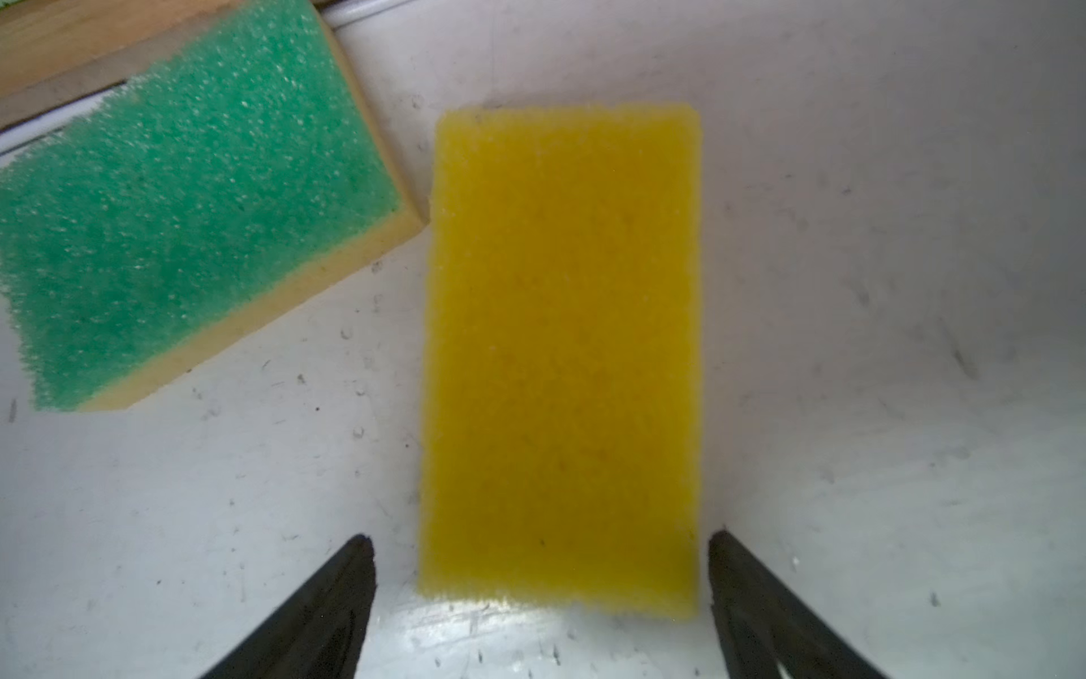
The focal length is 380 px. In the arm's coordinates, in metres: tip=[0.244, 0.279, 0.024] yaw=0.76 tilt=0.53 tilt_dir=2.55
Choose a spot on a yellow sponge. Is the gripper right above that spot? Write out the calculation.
Yellow sponge: at (563, 413)
Where the gripper would land: (537, 552)
Error right in the picture ≈ 0.007 m
Error up in the picture ≈ 0.032 m
Picture right, in the arm's axes = (cos(yaw), sin(yaw)) = (cos(0.76), sin(0.76)) = (0.725, 0.689)
Picture up, in the arm's axes = (-sin(yaw), cos(yaw)) = (-0.689, 0.725)
Move = error right × picture right + error up × picture up = 0.007 × (0.725, 0.689) + 0.032 × (-0.689, 0.725) = (-0.017, 0.028) m
Target = tip + move = (0.244, 0.279) + (-0.017, 0.028) = (0.227, 0.307) m
Distance to move = √((-0.017)² + 0.028²) = 0.033 m
Lined up (within 0.02 m)? 0.033 ≥ 0.02, so no
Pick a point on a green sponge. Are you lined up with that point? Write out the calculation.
Green sponge: at (201, 203)
Where the gripper would land: (537, 552)
Error right in the picture ≈ -0.092 m
Error up in the picture ≈ 0.085 m
Picture right, in the arm's axes = (cos(yaw), sin(yaw)) = (cos(0.76), sin(0.76)) = (0.725, 0.689)
Picture up, in the arm's axes = (-sin(yaw), cos(yaw)) = (-0.689, 0.725)
Move = error right × picture right + error up × picture up = -0.092 × (0.725, 0.689) + 0.085 × (-0.689, 0.725) = (-0.125, -0.002) m
Target = tip + move = (0.244, 0.279) + (-0.125, -0.002) = (0.119, 0.277) m
Distance to move = √((-0.125)² + (-0.002)²) = 0.125 m
Lined up (within 0.02 m)? 0.125 ≥ 0.02, so no
